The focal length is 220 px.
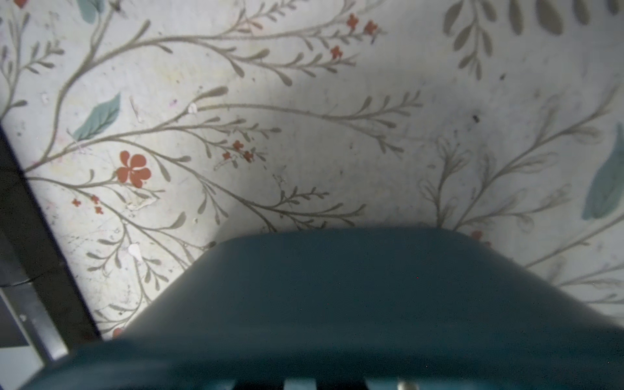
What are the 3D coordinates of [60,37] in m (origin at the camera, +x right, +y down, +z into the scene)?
(-0.091, -0.055, 0.083)

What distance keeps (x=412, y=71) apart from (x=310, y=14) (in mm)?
41

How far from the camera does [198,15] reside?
0.078m

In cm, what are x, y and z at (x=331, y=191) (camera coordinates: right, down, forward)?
(1.3, 0.1, 9.3)

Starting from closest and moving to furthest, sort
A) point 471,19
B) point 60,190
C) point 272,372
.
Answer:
point 272,372, point 471,19, point 60,190

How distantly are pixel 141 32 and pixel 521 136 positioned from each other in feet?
0.480

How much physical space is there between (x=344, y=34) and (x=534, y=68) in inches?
2.65

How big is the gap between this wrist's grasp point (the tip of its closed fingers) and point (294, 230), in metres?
0.034

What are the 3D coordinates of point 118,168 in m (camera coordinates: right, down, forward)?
(-0.080, -0.009, 0.096)

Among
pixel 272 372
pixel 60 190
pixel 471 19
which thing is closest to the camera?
pixel 272 372

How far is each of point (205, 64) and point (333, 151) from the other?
0.057 m

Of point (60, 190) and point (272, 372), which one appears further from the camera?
point (60, 190)

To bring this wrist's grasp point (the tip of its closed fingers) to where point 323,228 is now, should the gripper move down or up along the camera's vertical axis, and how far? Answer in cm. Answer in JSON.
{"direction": "up", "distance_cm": 3.4}

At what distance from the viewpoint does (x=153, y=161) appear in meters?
0.094

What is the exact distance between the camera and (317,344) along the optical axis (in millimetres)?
37

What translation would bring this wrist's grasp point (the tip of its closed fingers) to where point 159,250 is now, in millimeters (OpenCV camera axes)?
(-67, -23, 12)

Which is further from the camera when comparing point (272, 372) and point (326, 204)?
point (326, 204)

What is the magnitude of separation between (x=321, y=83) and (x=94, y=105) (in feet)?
0.302

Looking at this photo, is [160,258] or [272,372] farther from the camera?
[160,258]

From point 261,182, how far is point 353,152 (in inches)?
1.57

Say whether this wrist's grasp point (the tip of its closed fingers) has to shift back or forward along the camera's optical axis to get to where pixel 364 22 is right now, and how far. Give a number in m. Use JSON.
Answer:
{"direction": "back", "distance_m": 0.019}

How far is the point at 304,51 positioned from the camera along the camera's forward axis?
7.9 centimetres

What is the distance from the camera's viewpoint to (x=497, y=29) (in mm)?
74

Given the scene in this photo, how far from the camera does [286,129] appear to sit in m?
0.087

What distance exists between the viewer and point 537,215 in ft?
0.292

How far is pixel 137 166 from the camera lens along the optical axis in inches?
3.75

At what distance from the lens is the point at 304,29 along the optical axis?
0.077 meters
